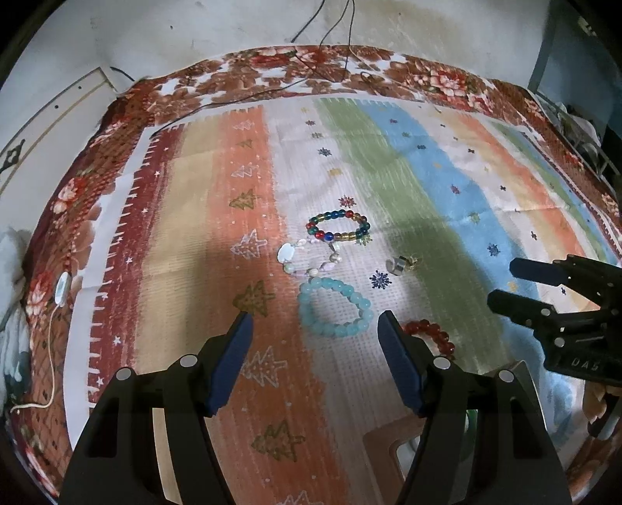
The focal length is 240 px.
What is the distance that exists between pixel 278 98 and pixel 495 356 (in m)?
0.641

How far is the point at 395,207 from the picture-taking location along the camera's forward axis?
0.997 ft

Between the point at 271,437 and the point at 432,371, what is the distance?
15.5 centimetres

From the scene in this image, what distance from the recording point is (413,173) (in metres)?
0.347

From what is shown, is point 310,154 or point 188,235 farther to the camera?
point 310,154

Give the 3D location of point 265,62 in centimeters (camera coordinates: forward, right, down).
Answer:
(61.2, -17.1, -67.5)

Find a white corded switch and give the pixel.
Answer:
[62, 289]

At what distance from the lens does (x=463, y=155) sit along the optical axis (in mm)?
395

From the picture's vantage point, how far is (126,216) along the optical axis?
28.5 centimetres

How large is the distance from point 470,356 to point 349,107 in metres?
0.529

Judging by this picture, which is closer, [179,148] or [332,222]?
[332,222]

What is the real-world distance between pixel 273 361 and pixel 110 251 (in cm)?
28.0

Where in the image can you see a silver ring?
(395, 267)

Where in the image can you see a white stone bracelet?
[311, 256]

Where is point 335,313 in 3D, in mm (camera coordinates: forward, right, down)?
(222, 19, 54)

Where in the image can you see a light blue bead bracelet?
[334,307]

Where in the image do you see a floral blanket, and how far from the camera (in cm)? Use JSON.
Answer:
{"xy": [272, 66], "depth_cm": 59.5}

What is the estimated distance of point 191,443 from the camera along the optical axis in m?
0.040

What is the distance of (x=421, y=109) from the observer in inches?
20.16

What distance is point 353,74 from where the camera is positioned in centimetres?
60.0

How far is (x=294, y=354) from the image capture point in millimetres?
198

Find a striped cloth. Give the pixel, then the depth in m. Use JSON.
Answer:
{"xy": [187, 218], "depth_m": 0.283}

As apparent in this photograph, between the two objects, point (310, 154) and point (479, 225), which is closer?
point (479, 225)
